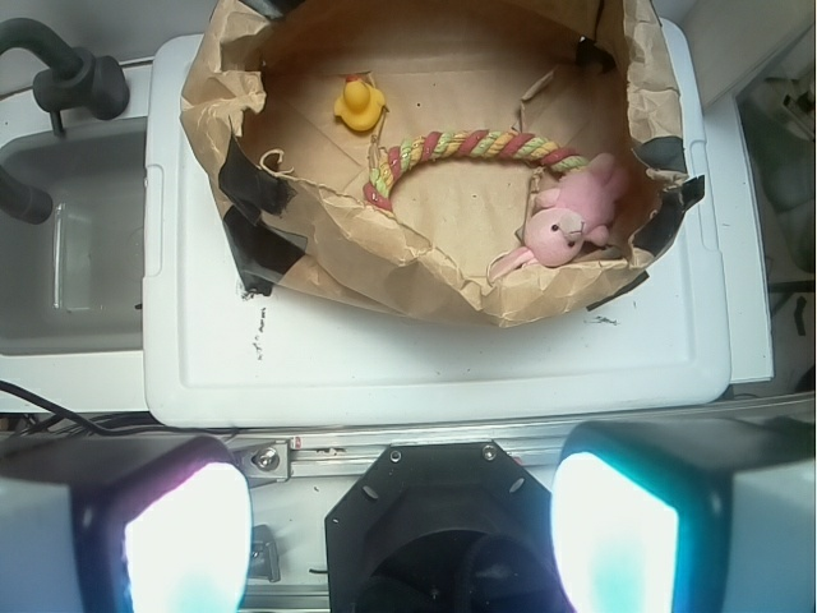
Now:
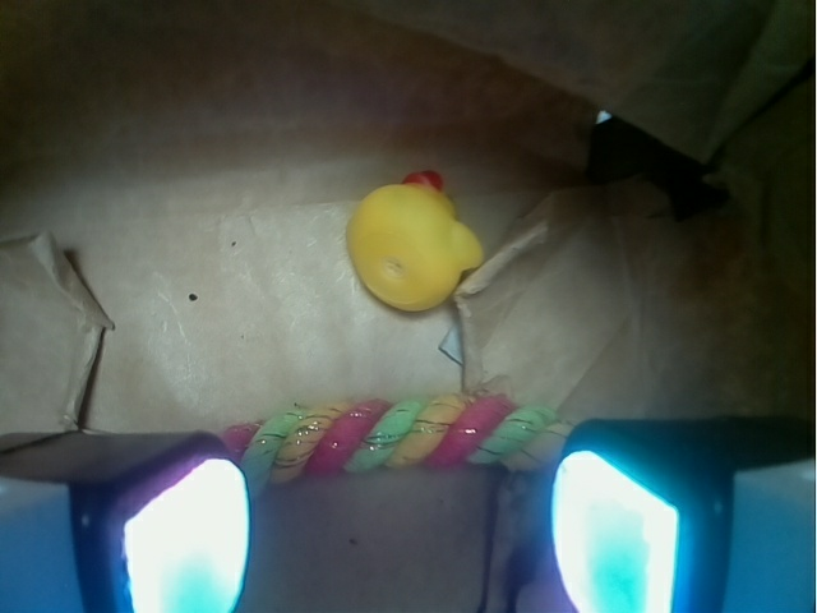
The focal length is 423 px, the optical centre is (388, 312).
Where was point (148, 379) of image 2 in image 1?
[403, 131]
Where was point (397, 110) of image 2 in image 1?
[499, 35]
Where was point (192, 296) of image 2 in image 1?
[419, 102]
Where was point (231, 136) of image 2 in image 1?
[436, 43]
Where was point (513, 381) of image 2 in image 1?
[541, 138]
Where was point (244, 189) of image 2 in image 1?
[439, 64]
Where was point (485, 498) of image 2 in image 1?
[527, 178]
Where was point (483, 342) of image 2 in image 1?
[529, 124]
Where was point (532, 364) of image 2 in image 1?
[549, 133]
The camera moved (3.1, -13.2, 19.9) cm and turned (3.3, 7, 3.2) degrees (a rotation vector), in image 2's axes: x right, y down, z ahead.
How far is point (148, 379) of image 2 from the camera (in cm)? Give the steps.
Match in image 1: (403, 131)
Lens distortion: small
Corrected for the turn = (403, 131) rotated by (-3.3, -7, -3.2) degrees = (342, 159)
Parallax in y = 159 - 379 = -220 px
Pixels from centre = 159 - 312 = -153 px
Depth = (focal length * move down - pixels from centre * move ahead) / parallax = (423 * (-13.2) - (-153) * 19.9) / (-220) = (-5583.6 - (-3044.7)) / (-220) = -2538.9 / (-220) = 11.5 cm
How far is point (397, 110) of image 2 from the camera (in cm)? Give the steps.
Match in image 1: (499, 35)
Lens distortion: too large to triangulate
Depth by eye: about 11.8 cm
